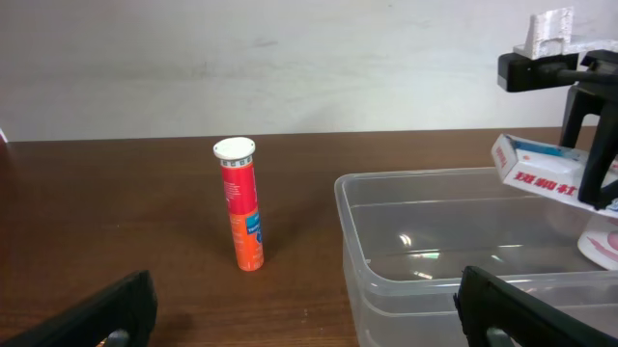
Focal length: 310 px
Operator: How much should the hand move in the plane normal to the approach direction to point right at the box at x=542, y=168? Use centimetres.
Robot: right by 18.0 cm and down by 2.9 cm
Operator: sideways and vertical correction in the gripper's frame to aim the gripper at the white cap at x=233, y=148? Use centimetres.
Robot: left by 6.4 cm and down by 2.4 cm
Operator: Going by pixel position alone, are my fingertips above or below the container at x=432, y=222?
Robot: below
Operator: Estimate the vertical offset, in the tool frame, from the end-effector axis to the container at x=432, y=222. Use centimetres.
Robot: down by 11.4 cm
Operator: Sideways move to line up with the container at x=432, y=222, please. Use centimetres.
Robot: right by 12.7 cm
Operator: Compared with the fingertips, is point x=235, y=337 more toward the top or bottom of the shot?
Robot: bottom
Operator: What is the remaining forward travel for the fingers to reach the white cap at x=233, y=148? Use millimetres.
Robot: 174 mm
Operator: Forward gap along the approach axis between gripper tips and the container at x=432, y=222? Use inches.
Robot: 7.8 in
